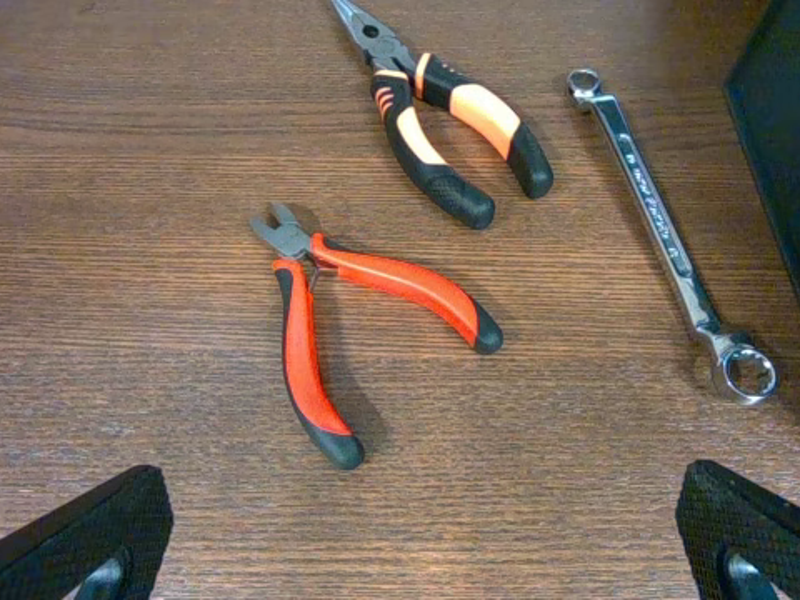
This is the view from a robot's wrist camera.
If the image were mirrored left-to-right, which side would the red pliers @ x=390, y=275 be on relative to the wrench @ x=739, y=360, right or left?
right

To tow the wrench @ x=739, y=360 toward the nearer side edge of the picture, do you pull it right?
yes

